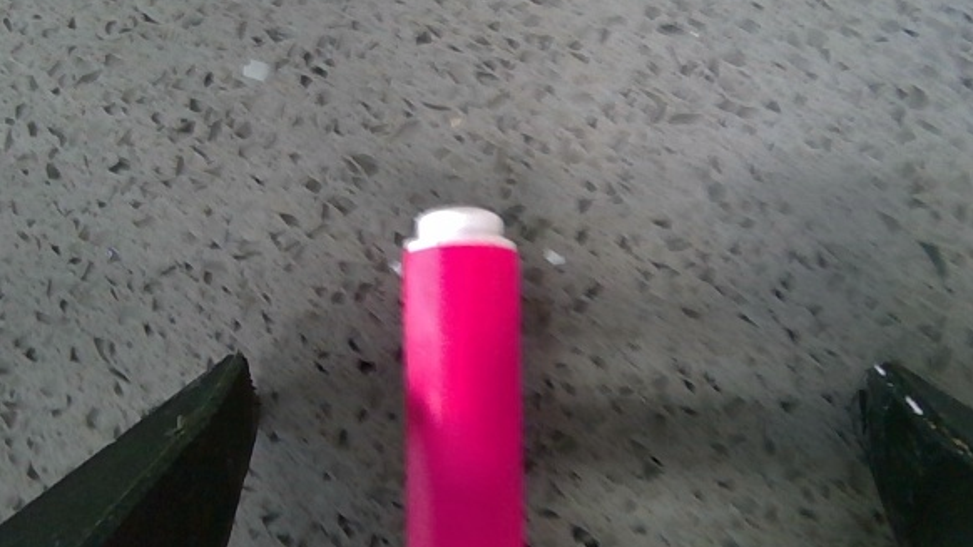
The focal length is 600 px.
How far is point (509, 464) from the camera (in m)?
0.08
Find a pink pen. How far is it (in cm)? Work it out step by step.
Location: (458, 258)
Opposite edges: (407, 410), (521, 408)
Apparent size = sqrt((521 - 407)^2 + (410 - 408)^2) = 114 px
Actual size ≈ 1.6 cm
Depth = focal length * actual size / apparent size = 600 * 1.6 / 114 = 8.4 cm
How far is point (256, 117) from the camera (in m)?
0.11
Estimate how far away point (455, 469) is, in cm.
8.2
